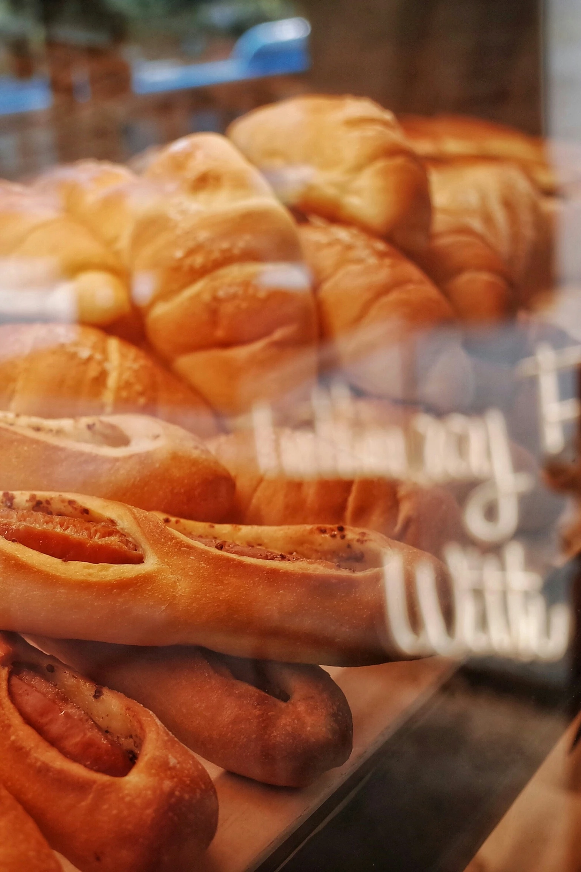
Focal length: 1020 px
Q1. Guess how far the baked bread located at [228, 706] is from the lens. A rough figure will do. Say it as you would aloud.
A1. Forty-three centimetres.

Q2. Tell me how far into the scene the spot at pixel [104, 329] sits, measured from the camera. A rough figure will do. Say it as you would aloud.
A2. Fifty-eight centimetres.

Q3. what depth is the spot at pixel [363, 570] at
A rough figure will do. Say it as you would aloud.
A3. Forty-six centimetres.

